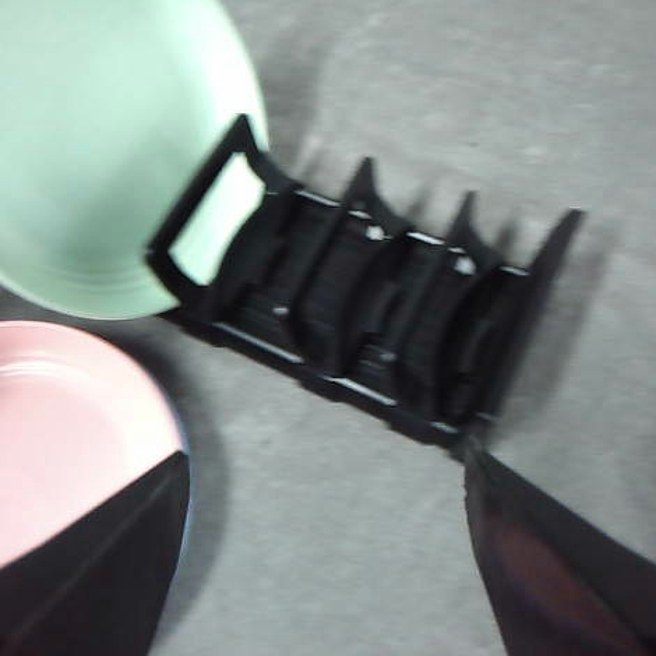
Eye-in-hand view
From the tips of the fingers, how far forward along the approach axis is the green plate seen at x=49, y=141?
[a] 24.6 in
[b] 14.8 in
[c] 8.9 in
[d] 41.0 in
c
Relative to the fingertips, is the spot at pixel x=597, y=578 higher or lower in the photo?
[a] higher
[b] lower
b
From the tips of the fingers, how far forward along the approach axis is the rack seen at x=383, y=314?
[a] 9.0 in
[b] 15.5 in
a
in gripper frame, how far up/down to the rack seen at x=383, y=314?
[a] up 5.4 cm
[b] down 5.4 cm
b
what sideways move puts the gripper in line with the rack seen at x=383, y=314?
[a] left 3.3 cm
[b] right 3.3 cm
b
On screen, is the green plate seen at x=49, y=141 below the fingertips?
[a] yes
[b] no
b
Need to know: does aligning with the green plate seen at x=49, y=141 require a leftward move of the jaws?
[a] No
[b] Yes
b
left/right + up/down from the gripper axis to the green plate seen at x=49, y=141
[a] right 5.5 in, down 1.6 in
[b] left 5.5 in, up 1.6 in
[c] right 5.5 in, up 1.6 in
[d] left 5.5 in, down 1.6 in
b
